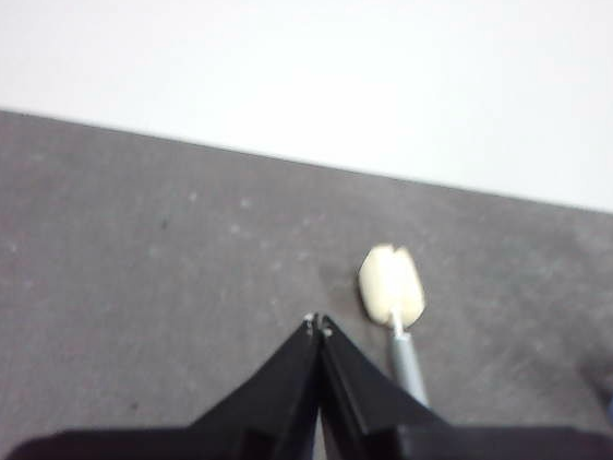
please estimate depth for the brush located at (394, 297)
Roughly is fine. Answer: 0.45 m
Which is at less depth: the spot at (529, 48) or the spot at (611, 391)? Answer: The spot at (611, 391)
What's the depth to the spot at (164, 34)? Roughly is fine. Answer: 0.70 m
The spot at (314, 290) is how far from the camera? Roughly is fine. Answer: 0.50 m
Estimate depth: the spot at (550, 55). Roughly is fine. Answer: 0.80 m
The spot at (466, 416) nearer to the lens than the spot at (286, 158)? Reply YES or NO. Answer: YES
